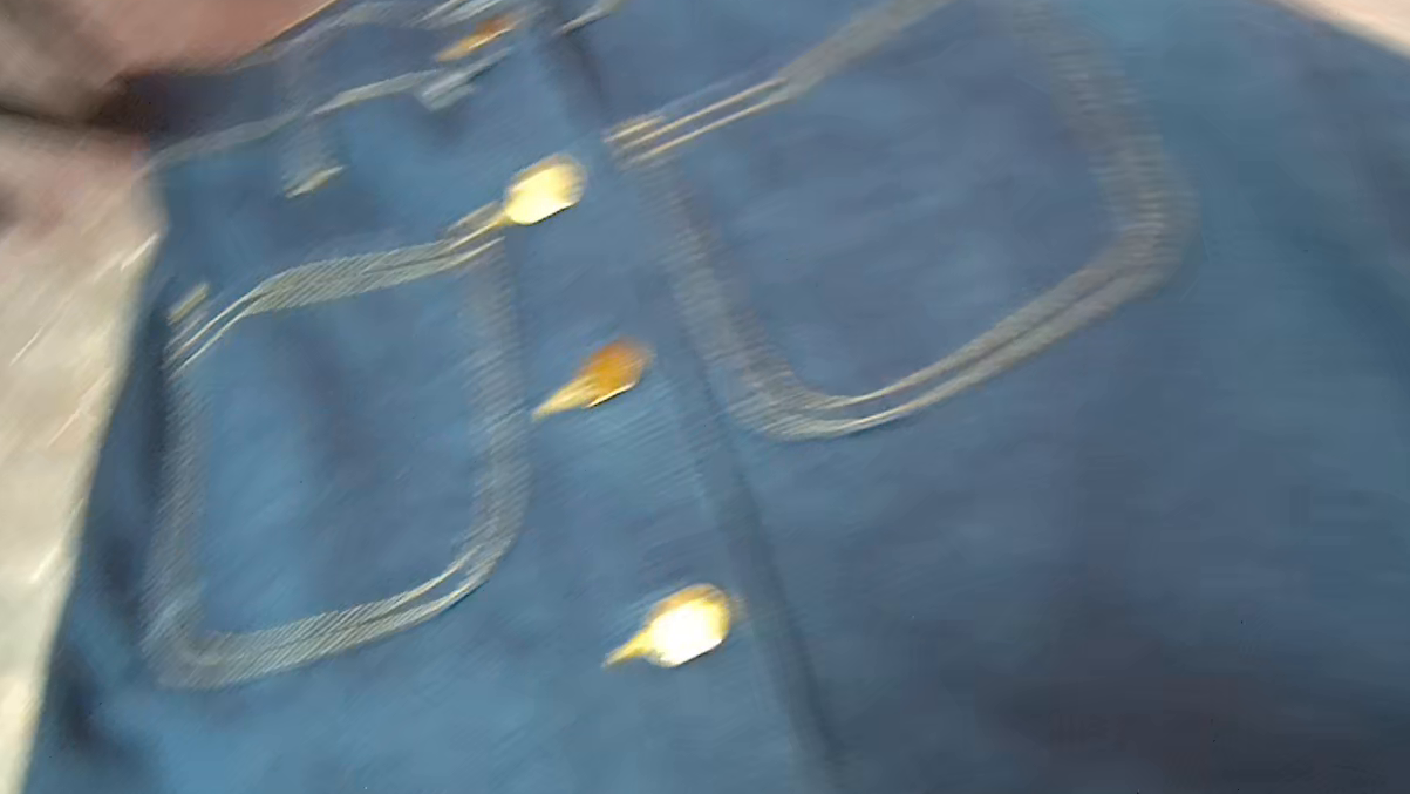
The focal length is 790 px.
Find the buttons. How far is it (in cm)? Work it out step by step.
Position in the image: (680, 625)
Opposite edges: (608, 664), (734, 601)
Span in the image = √((734 - 608)² + (664 - 601)²) = 141 px
Real span ≈ 3.4 cm
Depth = focal length · real span / span in the image = 790 · 3.4 / 141 = 19.0 cm
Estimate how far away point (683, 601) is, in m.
0.198
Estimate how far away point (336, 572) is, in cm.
22.4
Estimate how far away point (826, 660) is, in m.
0.185
